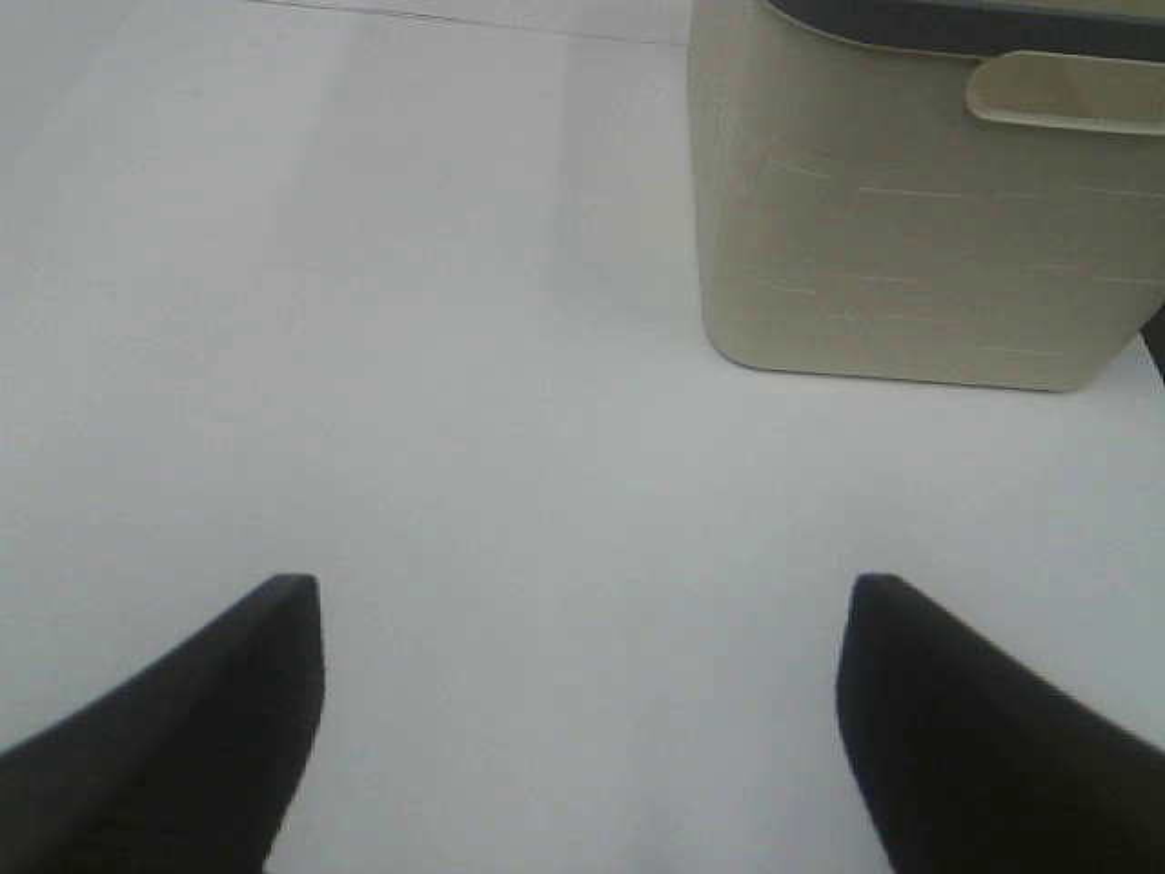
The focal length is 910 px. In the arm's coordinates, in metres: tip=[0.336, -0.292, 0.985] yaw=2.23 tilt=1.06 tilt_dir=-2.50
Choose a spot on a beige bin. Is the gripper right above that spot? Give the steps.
Beige bin: at (932, 177)
Where the gripper would land: below the image
Offset right in the image ≈ 0.129 m
Offset up in the image ≈ 0.212 m
Image right, in the arm's axes = (cos(yaw), sin(yaw)) = (cos(2.23), sin(2.23)) = (-0.612, 0.790)
Image up, in the arm's axes = (-sin(yaw), cos(yaw)) = (-0.790, -0.612)
Move = offset right × image right + offset up × image up = 0.129 × (-0.612, 0.790) + 0.212 × (-0.790, -0.612) = (-0.246, -0.028) m
Target = tip + move = (0.336, -0.292) + (-0.246, -0.028) = (0.090, -0.320) m
Distance to move = √((-0.246)² + (-0.028)²) = 0.248 m
Lined up (within 0.02 m)? 0.248 ≥ 0.02, so no
